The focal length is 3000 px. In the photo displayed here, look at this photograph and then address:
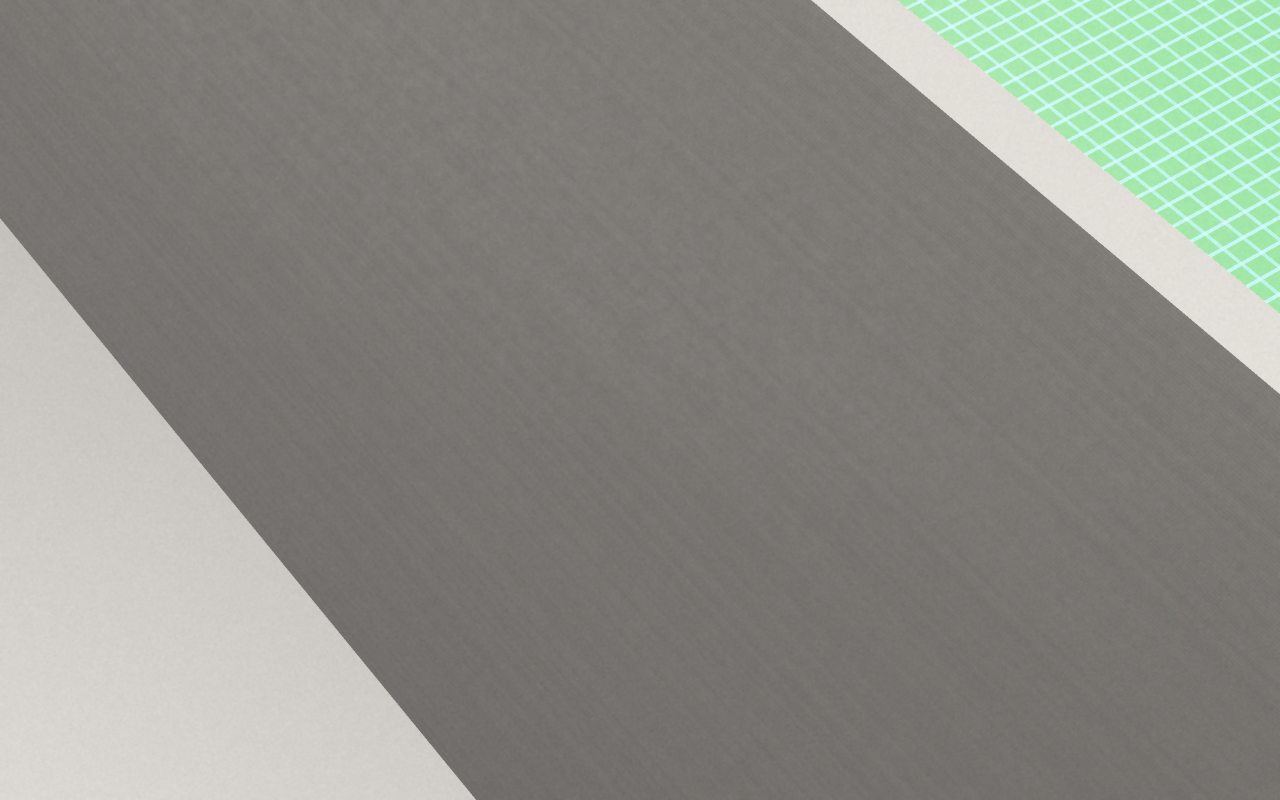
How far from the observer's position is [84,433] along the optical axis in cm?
53.2

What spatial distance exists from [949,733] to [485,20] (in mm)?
93

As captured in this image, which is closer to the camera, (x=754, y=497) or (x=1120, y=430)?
(x=1120, y=430)

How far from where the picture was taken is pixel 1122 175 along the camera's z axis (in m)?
1.473

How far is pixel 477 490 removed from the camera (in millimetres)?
407

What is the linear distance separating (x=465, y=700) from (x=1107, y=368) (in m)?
0.217

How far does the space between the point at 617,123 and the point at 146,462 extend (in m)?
0.231

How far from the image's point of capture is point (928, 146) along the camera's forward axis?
0.263 meters

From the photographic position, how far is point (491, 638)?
431 mm

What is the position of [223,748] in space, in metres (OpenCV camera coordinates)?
(-0.067, 0.056, 0.483)

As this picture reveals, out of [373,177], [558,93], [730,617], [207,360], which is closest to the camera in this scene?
[558,93]

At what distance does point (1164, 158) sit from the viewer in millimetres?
1480

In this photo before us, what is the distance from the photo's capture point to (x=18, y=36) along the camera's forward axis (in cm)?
50.1

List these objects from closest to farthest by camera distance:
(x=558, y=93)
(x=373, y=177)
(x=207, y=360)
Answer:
1. (x=558, y=93)
2. (x=373, y=177)
3. (x=207, y=360)

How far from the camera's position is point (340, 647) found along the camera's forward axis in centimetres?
49.7

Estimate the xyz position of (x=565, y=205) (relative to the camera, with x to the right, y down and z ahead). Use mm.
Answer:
(-8, -22, 337)

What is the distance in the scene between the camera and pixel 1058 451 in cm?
26.8

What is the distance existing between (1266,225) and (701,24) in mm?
1195

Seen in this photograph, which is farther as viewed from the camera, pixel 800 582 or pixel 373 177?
pixel 373 177

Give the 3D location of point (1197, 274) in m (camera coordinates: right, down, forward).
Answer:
(0.045, -0.010, 0.243)

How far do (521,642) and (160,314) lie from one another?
4.57 inches

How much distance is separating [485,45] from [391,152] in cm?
4.4
